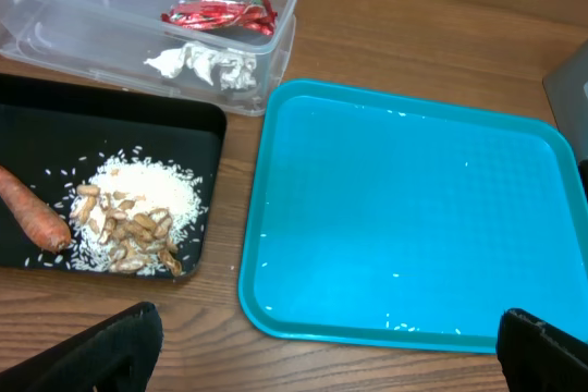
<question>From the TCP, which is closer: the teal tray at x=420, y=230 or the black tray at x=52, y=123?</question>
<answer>the teal tray</answer>
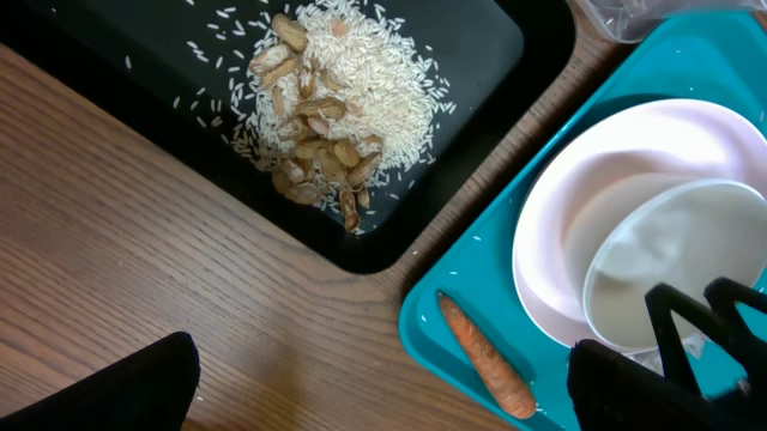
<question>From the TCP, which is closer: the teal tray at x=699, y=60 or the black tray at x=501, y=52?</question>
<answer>the black tray</answer>
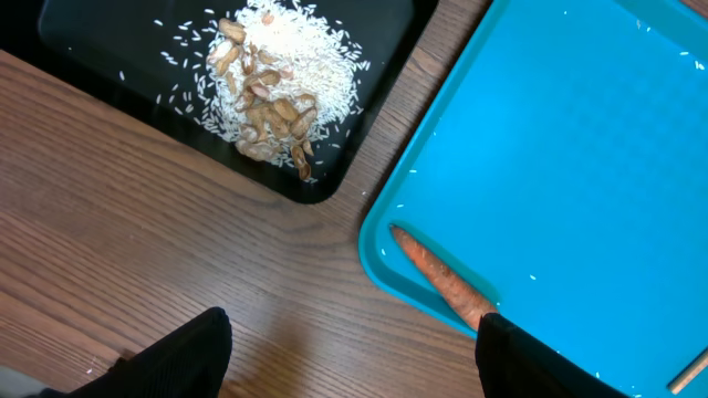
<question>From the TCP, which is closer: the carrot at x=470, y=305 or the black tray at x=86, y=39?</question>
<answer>the carrot</answer>
